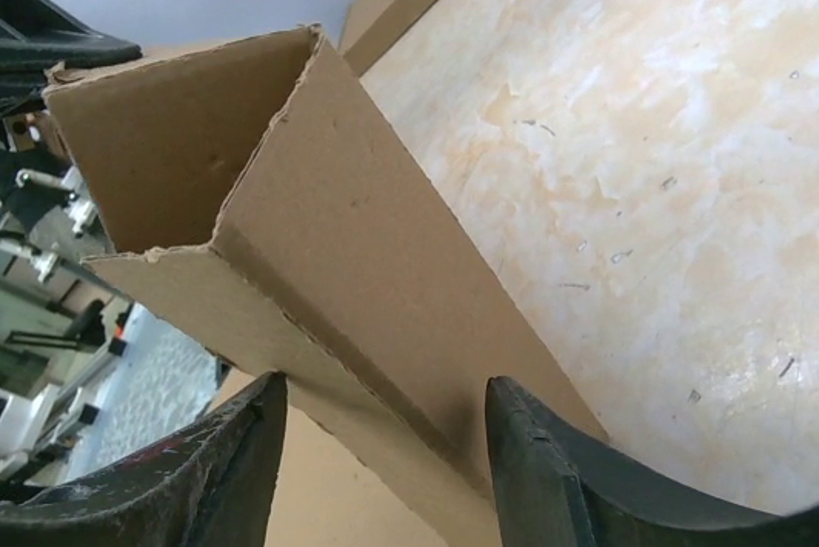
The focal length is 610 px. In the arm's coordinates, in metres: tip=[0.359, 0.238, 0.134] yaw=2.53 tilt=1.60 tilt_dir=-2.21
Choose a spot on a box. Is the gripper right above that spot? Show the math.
Box: pixel (273, 216)
Spot straight below the gripper: (379, 387)
Gap right in the picture ≈ 0.026 m (measured parallel to the ground, though from here the point appears left of the landing spot)
Gap up in the picture ≈ -0.001 m
Picture right, in the arm's axes = (cos(yaw), sin(yaw)) = (cos(2.53), sin(2.53)) = (-0.819, 0.574)
Picture up, in the arm's axes = (-sin(yaw), cos(yaw)) = (-0.574, -0.819)
Move = gap right × picture right + gap up × picture up = 0.026 × (-0.819, 0.574) + (-0.001) × (-0.574, -0.819) = (-0.021, 0.016) m
New position = tip + move = (0.359, 0.238) + (-0.021, 0.016) = (0.338, 0.254) m
Distance to move = √((-0.021)² + 0.016²) = 0.026 m
Lined up (within 0.02 m)? 0.026 ≥ 0.02, so no
